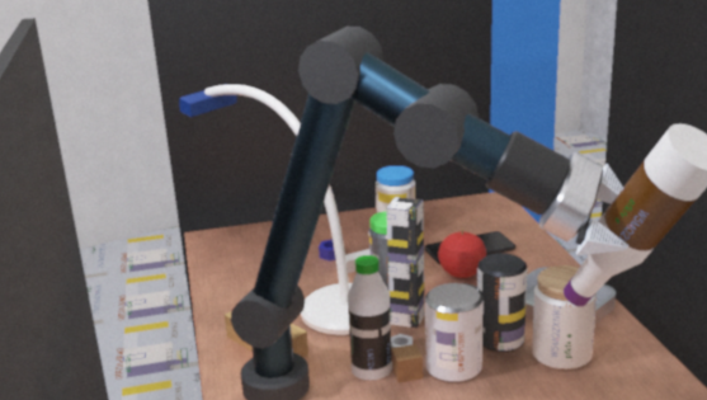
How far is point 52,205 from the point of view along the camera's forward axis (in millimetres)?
1341

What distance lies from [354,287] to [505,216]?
570mm

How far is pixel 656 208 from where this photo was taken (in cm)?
80.0

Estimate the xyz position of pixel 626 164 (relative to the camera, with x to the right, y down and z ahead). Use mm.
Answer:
(527, -69, 1662)

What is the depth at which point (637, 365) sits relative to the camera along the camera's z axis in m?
1.135

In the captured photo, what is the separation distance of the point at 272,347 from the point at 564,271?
0.391 metres

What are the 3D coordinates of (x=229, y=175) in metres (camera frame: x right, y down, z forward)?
(-0.238, -0.046, 1.702)

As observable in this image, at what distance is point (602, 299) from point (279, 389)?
51.8 centimetres

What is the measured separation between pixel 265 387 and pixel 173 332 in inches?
72.26

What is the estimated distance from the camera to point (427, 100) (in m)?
0.838

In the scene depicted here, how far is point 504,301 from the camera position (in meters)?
1.147

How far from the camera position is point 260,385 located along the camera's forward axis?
1.084m

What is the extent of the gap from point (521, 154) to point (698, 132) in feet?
0.545

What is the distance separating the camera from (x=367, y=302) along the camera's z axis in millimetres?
1096

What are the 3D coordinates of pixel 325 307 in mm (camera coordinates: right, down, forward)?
(-41, 158, 1284)

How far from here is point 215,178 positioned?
66.84 inches

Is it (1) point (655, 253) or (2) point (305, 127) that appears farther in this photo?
(1) point (655, 253)

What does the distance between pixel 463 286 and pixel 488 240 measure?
368mm

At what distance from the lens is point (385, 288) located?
3.645ft
